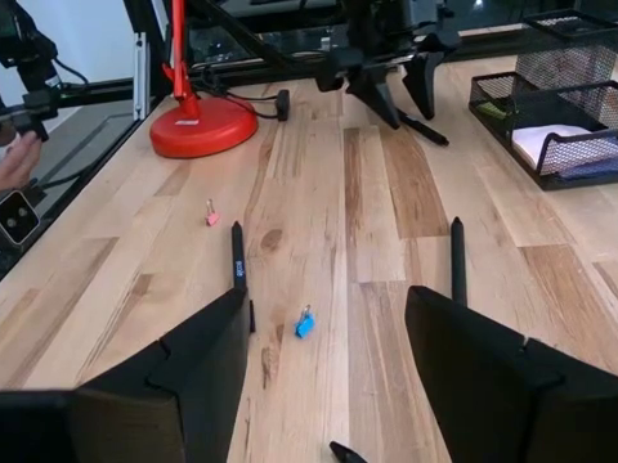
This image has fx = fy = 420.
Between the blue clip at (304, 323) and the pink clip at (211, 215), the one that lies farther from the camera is the pink clip.
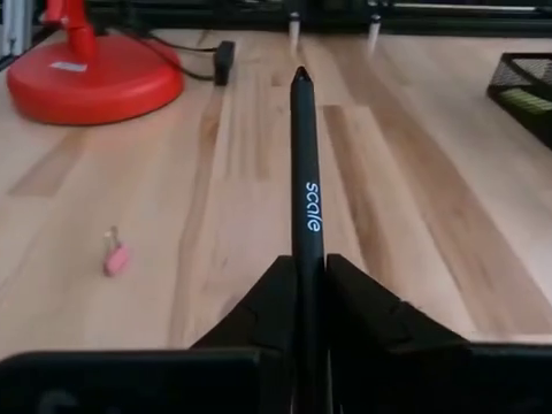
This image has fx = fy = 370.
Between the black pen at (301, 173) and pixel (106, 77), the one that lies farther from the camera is pixel (106, 77).
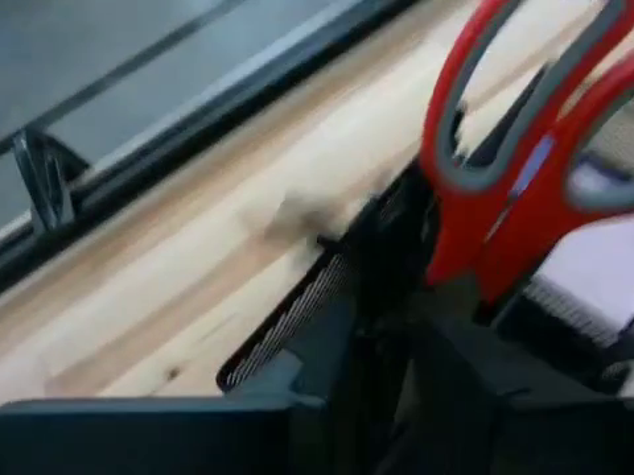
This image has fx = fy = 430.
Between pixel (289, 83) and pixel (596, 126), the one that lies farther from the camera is pixel (289, 83).
